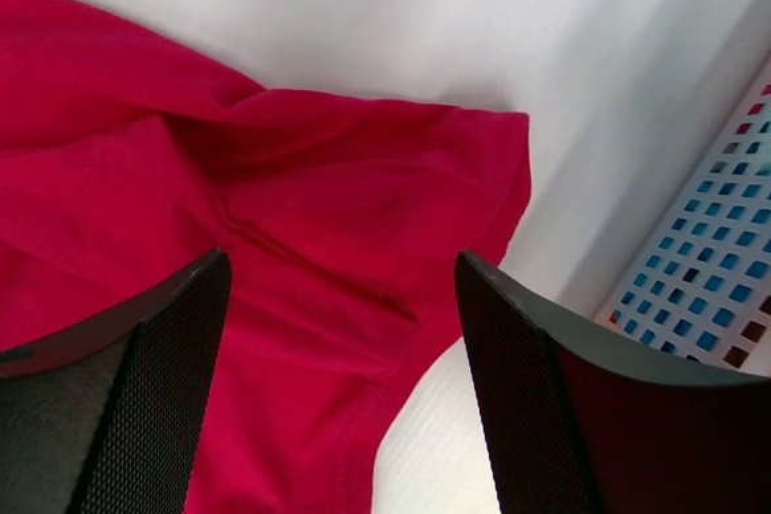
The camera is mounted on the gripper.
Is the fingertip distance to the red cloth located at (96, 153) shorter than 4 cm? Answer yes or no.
no
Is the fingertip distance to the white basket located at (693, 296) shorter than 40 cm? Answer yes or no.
yes
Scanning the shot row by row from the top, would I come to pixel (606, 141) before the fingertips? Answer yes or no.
yes
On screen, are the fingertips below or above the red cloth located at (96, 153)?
below
